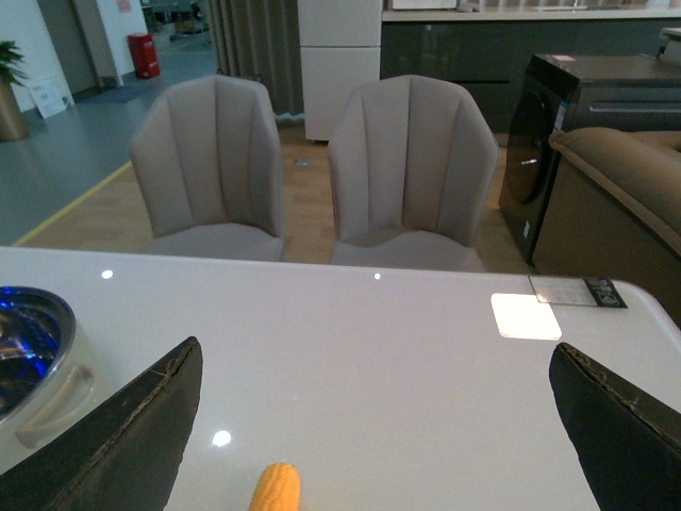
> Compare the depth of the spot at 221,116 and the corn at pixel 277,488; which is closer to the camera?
The closer one is the corn at pixel 277,488.
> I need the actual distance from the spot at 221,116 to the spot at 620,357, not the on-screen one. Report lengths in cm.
I get 115.3 centimeters.
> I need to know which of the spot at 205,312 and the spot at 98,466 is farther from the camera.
Farther: the spot at 205,312
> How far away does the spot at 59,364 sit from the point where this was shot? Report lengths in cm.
Maybe 38.0 centimeters.
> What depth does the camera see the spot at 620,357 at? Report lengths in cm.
Around 58.5 centimeters.
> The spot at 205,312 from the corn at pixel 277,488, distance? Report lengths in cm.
Straight line: 36.2 centimeters.
